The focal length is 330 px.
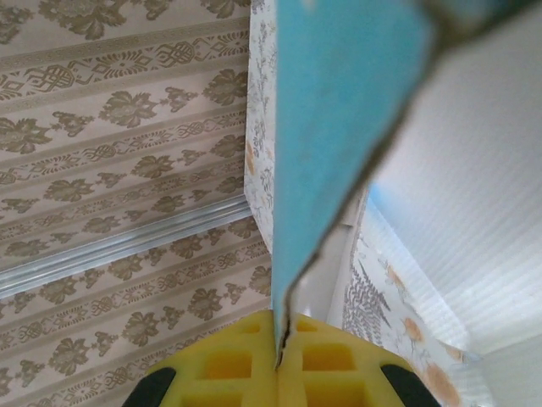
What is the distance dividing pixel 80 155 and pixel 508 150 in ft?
1.645

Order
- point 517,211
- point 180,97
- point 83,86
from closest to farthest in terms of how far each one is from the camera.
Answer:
1. point 517,211
2. point 83,86
3. point 180,97

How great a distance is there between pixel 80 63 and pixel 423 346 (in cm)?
41.8

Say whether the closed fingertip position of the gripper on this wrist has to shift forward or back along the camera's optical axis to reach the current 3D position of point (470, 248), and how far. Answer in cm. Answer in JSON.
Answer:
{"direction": "forward", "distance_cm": 7.4}

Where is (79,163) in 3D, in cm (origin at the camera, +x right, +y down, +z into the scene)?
(-28.4, -5.8, 48.0)

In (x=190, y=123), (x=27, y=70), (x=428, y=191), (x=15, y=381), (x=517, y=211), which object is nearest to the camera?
(x=517, y=211)

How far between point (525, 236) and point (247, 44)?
37.0 cm

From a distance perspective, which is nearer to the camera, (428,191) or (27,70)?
(428,191)

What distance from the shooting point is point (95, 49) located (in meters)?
0.341

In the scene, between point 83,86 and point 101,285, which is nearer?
point 83,86

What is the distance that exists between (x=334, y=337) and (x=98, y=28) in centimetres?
37.3

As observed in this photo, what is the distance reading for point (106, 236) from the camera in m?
0.694

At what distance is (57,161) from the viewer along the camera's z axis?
459mm

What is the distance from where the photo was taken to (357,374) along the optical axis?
0.200ft

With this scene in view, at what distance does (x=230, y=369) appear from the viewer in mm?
72

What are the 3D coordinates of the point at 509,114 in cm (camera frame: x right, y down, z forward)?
(9.2, -3.4, 12.7)

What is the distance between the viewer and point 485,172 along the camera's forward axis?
146 mm

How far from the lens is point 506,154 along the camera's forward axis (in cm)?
13.4

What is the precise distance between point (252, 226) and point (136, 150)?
34.7 centimetres

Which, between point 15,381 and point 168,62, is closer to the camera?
point 168,62

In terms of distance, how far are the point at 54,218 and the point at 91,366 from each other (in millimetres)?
293

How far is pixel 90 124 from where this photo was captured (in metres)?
0.425

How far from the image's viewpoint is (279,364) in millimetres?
64

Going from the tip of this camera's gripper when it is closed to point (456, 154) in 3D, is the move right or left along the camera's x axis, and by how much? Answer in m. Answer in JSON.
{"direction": "right", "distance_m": 0.087}

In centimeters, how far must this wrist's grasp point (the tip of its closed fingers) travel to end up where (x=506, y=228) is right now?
11.7

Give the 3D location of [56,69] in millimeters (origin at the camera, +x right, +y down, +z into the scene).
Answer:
(-228, -141, 344)

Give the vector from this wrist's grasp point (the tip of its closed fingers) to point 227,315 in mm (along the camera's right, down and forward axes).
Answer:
(-98, 198, 598)
